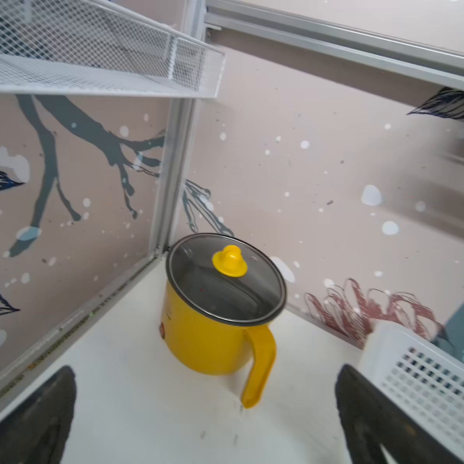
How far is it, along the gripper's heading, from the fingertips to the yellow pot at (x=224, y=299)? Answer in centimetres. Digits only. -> 18.5
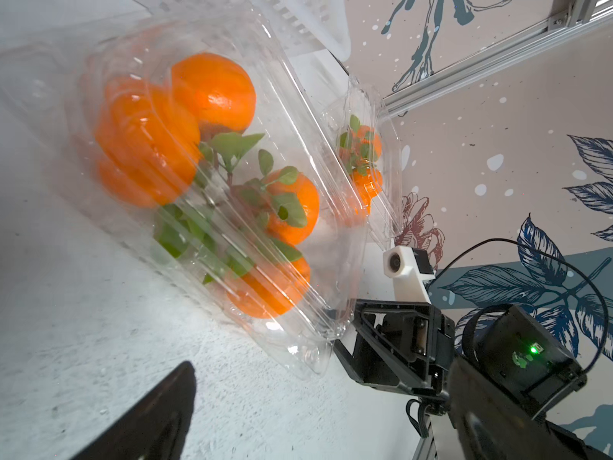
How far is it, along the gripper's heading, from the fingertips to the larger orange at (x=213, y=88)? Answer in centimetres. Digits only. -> 11.6
